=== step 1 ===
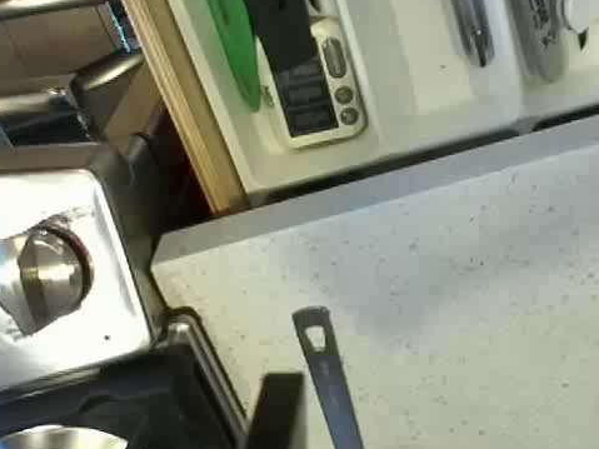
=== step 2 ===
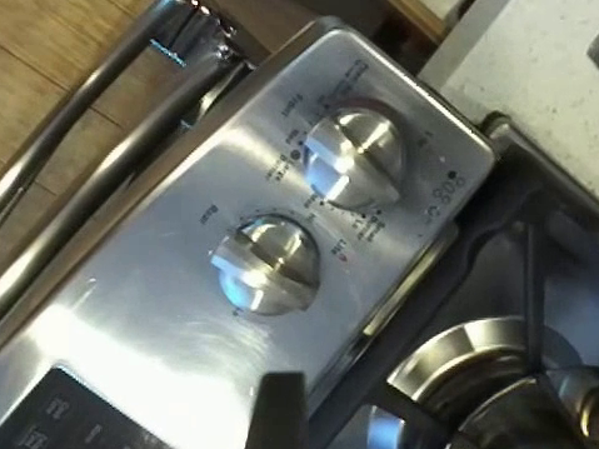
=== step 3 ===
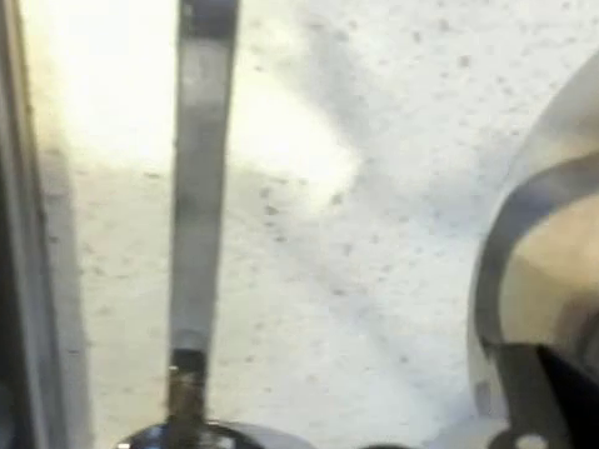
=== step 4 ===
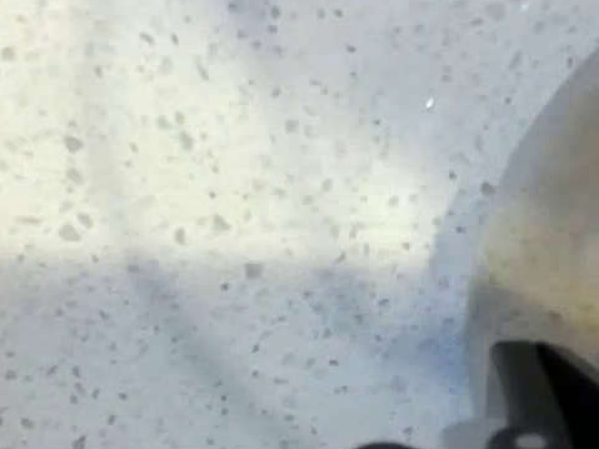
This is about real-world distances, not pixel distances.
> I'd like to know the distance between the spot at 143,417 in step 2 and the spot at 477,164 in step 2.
~22.0 centimetres
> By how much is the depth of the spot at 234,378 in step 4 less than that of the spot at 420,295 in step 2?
23.8 centimetres
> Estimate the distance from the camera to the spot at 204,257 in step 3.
~31.7 centimetres
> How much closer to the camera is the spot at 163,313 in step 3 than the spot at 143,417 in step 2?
16.8 centimetres
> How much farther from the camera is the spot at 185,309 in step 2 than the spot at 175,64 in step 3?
18.8 centimetres
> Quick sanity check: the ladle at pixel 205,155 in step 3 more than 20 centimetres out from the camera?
yep
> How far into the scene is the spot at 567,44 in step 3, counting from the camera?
~31.5 centimetres
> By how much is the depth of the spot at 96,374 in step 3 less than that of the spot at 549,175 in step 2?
14.6 centimetres
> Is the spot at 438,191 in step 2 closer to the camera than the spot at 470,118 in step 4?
nope
